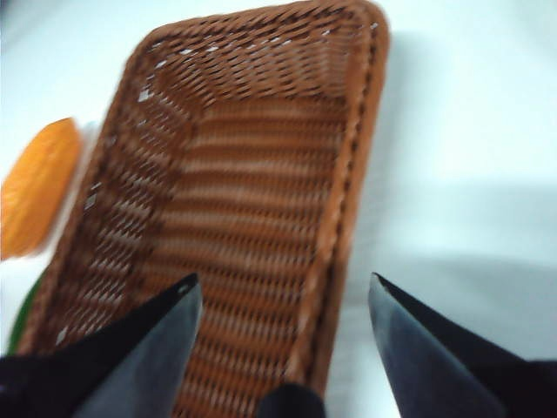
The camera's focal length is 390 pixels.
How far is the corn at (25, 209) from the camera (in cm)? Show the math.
True size ≈ 13.0 cm
Edges: (4, 259), (65, 119)
Apparent size = sqrt((65 - 4)^2 + (259 - 119)^2) = 153 px
Depth = focal length * true size / apparent size = 390 * 13.0 / 153 = 33.1 cm
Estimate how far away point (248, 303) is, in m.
0.254
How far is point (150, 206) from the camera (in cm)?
29.7
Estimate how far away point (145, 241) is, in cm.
29.3
